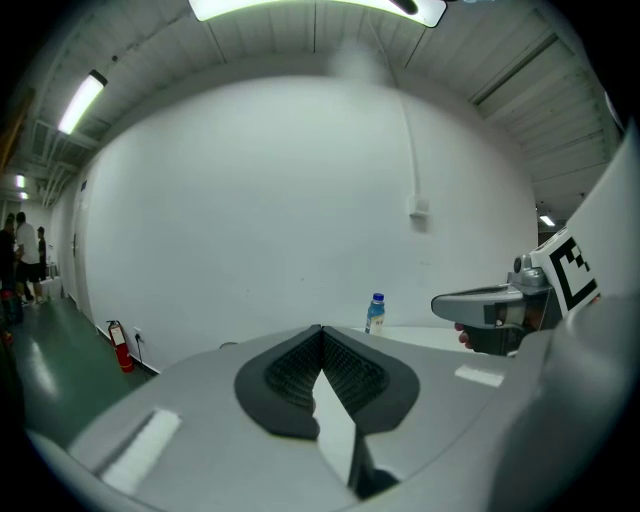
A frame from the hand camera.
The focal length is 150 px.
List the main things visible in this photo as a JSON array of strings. ["gripper with black ribbed fingers", "plastic bottle with a blue cap", "white table", "second handheld device with a black-and-white square marker", "hand", "fire extinguisher", "white wall", "ceiling lights", "people", "green floor"]
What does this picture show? A fisheye view from a gripper with black ribbed fingers facing a white wall in an indoor space, with a blue-capped bottle ahead, another marked device on the right, and people standing far off on the left.
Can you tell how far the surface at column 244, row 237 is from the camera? 64.5 cm.
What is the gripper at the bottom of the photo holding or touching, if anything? The gripper doesn't appear to be holding anything.
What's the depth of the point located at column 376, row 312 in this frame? 53.9 cm.
